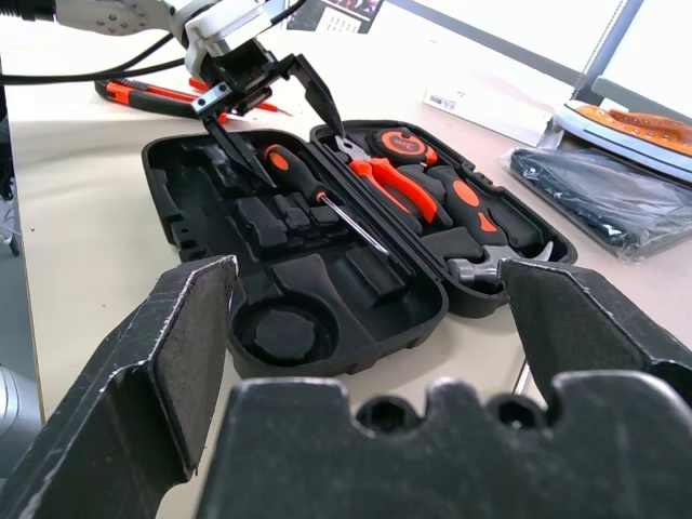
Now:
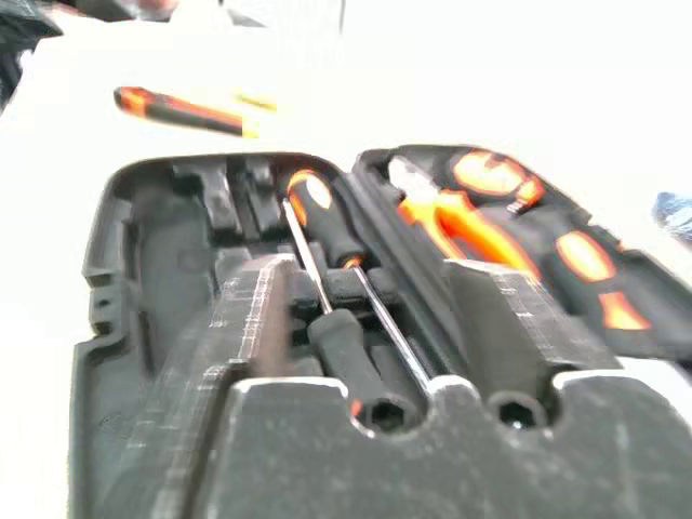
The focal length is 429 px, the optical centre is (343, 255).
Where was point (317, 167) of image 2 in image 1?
[284, 141]
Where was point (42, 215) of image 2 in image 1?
[87, 184]
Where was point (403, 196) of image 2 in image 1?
[350, 159]
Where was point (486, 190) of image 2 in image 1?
[403, 154]
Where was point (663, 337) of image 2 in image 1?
[510, 235]
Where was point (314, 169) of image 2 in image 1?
[282, 142]
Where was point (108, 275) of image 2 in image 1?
[179, 215]
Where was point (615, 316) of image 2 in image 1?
[484, 225]
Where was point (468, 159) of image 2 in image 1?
[389, 133]
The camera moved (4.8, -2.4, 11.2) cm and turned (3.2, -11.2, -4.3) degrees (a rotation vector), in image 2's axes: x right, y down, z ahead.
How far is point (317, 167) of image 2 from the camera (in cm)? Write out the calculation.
Same point in image 1: (284, 141)
Lens distortion: small
Corrected for the turn = (284, 141) rotated by (-3.2, 11.2, 4.3) degrees = (376, 166)
Shift in x = 376 - 317 = 59 px
Pixels from centre = 376 - 343 = 33 px
Depth = (focal length * move right - pixels from centre * move ahead) / shift = (429 * 4.8 - 33 * 11.2) / 59 = (2059.2 - 369.6) / 59 = 1689.6 / 59 = 28.6 cm
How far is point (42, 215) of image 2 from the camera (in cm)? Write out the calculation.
Same point in image 1: (87, 184)
Lens distortion: small
Corrected for the turn = (87, 184) rotated by (-3.2, 11.2, 4.3) degrees = (196, 199)
Shift in x = 196 - 42 = 154 px
Pixels from centre = 196 - 343 = -147 px
Depth = (focal length * move right - pixels from centre * move ahead) / shift = (429 * 4.8 - (-147) * 11.2) / 154 = (2059.2 - (-1646.4)) / 154 = 3705.6 / 154 = 24.1 cm
